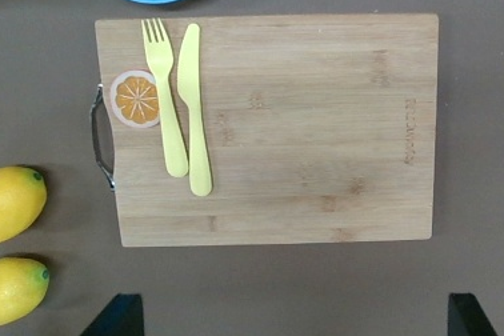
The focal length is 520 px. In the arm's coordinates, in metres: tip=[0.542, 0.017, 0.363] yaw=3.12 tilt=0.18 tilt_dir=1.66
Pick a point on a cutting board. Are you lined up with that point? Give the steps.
Cutting board: pixel (320, 100)
Going straight down, the gripper lands at: (311, 79)
Offset right in the picture ≈ 0.008 m
Offset up in the picture ≈ -0.022 m
Picture right, in the arm's axes = (cos(yaw), sin(yaw)) = (cos(3.12), sin(3.12)) = (-1.000, 0.022)
Picture up, in the arm's axes = (-sin(yaw), cos(yaw)) = (-0.022, -1.000)
Move = offset right × picture right + offset up × picture up = 0.008 × (-1.000, 0.022) + (-0.022) × (-0.022, -1.000) = (-0.008, 0.022) m
Goal = tip + move = (0.542, 0.017) + (-0.008, 0.022) = (0.534, 0.039) m
Distance to move = √((-0.008)² + 0.022²) = 0.023 m
Lined up (within 0.02 m)? 0.023 ≥ 0.02, so no
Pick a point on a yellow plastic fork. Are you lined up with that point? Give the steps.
Yellow plastic fork: pixel (158, 44)
Going straight down, the gripper lands at: (311, 79)
Offset right in the picture ≈ -0.144 m
Offset up in the picture ≈ 0.038 m
Picture right, in the arm's axes = (cos(yaw), sin(yaw)) = (cos(3.12), sin(3.12)) = (-1.000, 0.022)
Picture up, in the arm's axes = (-sin(yaw), cos(yaw)) = (-0.022, -1.000)
Move = offset right × picture right + offset up × picture up = -0.144 × (-1.000, 0.022) + 0.038 × (-0.022, -1.000) = (0.143, -0.041) m
Goal = tip + move = (0.542, 0.017) + (0.143, -0.041) = (0.685, -0.024) m
Distance to move = √(0.143² + (-0.041)²) = 0.149 m
Lined up (within 0.02 m)? 0.149 ≥ 0.02, so no
